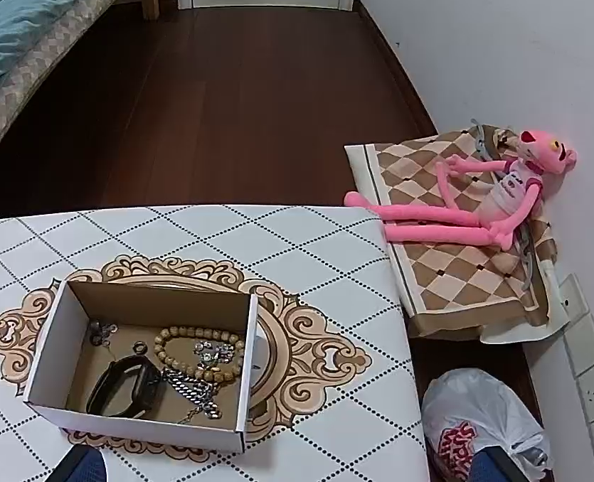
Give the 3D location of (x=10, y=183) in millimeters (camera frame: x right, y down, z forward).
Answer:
(-886, -221, 1161)

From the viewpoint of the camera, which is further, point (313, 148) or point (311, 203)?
point (313, 148)

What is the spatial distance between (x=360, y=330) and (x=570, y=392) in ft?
1.706

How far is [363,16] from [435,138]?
58.09 inches

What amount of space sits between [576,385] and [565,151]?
1.375ft

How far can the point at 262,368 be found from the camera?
0.387 meters

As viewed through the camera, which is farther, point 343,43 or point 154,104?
point 343,43

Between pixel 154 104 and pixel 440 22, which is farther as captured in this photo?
pixel 154 104

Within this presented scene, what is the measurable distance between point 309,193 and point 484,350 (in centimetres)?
61.6

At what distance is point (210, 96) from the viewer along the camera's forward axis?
1494 mm

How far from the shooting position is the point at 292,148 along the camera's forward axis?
4.334 ft

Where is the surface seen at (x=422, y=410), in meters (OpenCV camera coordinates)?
(0.236, 0.306, 0.745)

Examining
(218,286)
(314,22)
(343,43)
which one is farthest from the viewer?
(314,22)

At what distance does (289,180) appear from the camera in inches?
48.22

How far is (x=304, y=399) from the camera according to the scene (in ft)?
1.216

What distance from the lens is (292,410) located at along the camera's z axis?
0.363 meters

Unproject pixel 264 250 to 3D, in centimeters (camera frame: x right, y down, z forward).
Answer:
(-3.5, 1.0, 47.7)

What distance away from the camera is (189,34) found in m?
1.869

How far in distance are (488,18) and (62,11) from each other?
108.0cm

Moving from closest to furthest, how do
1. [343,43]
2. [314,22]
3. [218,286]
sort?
[218,286], [343,43], [314,22]

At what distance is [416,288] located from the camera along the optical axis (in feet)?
2.444

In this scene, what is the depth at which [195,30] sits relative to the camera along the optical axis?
1.901 meters

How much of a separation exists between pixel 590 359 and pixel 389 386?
1.559 ft
